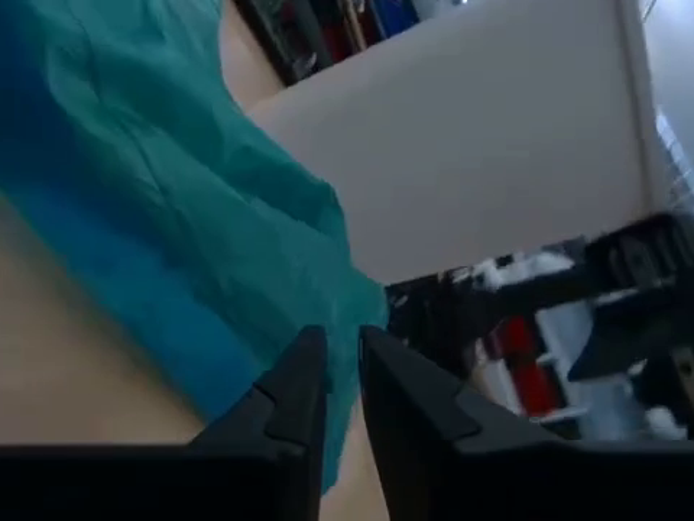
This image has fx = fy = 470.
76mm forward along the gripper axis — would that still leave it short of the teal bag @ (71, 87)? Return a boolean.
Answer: False
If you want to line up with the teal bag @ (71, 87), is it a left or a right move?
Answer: Left.
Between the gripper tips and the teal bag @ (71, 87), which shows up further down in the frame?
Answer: The gripper tips.
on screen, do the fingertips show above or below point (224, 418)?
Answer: Above.
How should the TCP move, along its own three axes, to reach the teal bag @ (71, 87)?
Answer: 75mm to the left / 57mm up / 43mm forward.
